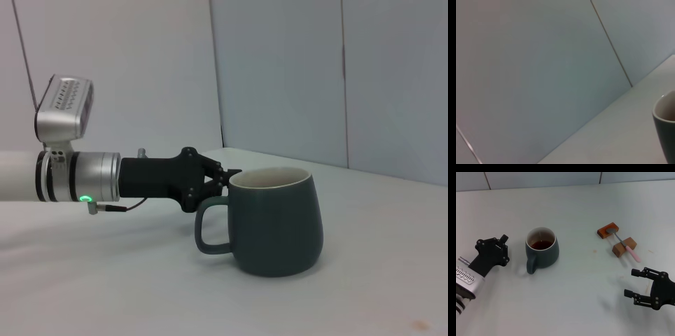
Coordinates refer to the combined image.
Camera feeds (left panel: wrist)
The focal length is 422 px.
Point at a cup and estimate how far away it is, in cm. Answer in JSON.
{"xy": [274, 218], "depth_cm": 39.3}
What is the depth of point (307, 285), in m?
0.383
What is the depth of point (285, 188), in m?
0.391
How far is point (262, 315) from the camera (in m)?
0.344
